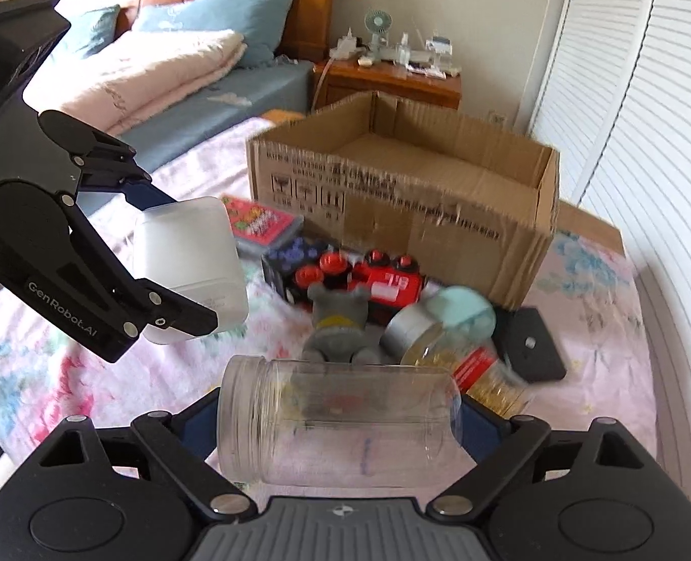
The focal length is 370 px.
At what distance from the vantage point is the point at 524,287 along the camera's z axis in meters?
0.249

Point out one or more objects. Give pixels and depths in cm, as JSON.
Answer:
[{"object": "red label", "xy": [475, 369], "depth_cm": 18.6}, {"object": "flat black plate", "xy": [532, 343], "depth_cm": 24.7}, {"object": "wooden nightstand", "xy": [391, 80], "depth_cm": 103.7}, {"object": "pink card case", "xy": [262, 222], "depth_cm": 29.9}, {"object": "grey plush toy", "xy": [337, 323], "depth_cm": 21.4}, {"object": "open brown cardboard box", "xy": [406, 184], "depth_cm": 24.9}]

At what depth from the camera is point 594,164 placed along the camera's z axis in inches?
25.85

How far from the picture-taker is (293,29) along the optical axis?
1138 millimetres

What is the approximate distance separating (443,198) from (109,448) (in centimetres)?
23.1

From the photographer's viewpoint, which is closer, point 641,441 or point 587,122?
point 641,441

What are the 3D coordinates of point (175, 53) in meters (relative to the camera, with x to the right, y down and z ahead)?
(-0.464, -0.640, 0.833)

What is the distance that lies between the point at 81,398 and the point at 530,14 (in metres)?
1.635

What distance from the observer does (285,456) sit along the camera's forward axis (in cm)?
10.7

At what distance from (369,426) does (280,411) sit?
28 mm

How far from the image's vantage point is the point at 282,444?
107mm

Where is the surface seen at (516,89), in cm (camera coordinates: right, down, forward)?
(68.1, -77.8, 126.6)

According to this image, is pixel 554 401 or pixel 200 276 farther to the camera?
pixel 554 401

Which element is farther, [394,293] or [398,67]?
[398,67]

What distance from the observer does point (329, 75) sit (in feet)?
3.506

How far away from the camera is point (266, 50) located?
1.062m

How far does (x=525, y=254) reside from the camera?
23.5 centimetres

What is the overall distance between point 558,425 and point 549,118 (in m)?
1.237
